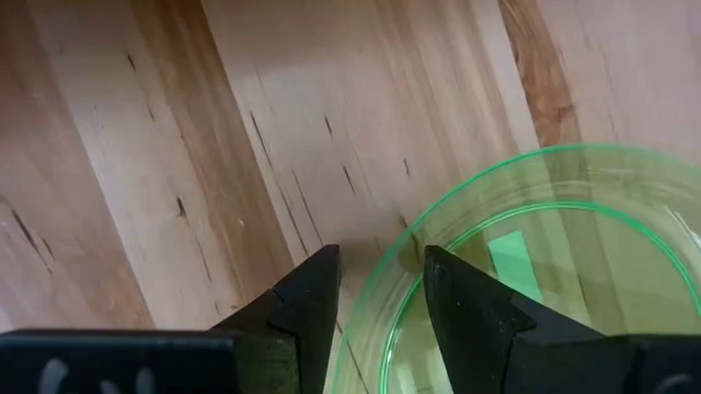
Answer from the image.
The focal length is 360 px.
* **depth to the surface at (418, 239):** 108mm
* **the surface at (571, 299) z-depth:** 116mm
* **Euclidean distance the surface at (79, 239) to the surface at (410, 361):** 102mm
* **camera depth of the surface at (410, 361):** 110mm
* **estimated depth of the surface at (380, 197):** 106mm
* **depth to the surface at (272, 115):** 101mm
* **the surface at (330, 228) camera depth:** 105mm
